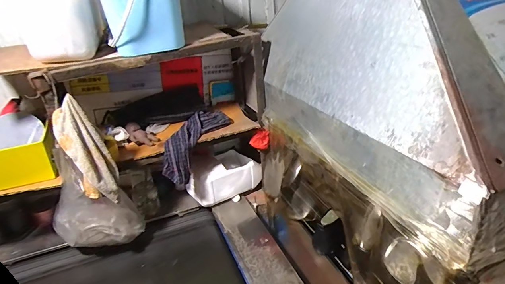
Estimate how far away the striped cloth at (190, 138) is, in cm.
101.7
